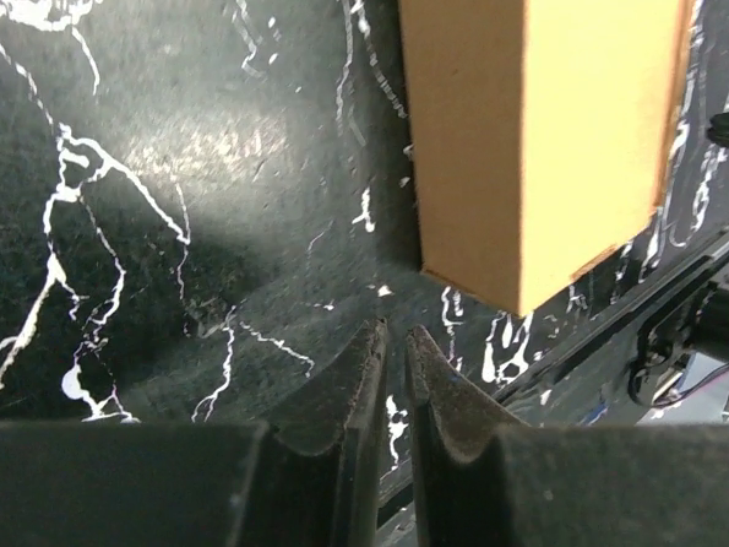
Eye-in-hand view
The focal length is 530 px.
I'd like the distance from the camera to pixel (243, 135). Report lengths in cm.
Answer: 15.1cm
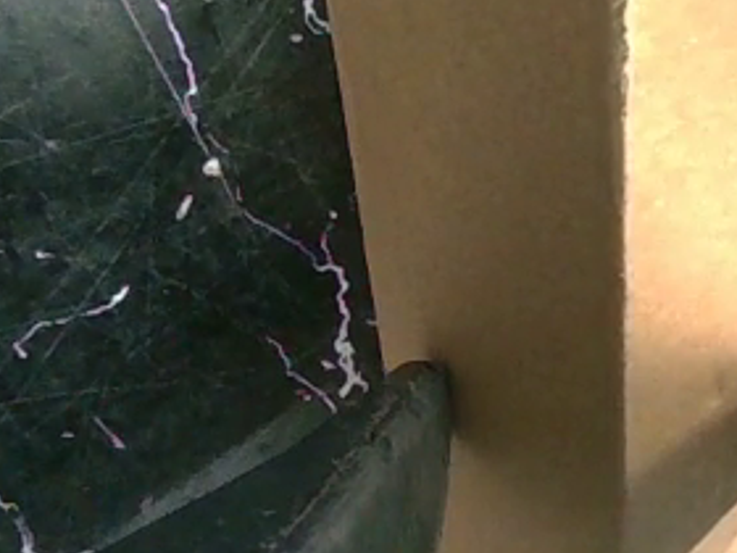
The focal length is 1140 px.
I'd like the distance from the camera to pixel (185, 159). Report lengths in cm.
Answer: 13.3cm
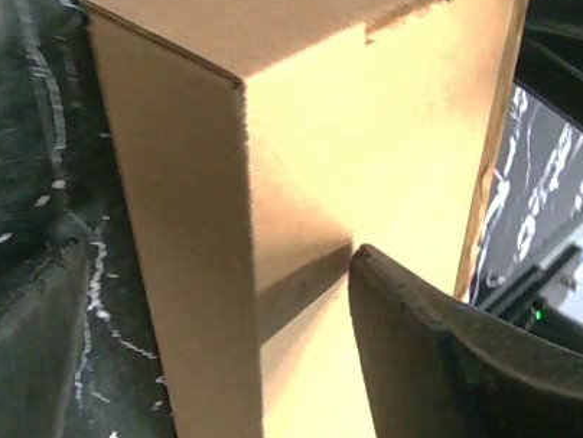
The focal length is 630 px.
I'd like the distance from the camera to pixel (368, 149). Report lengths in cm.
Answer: 13.6cm
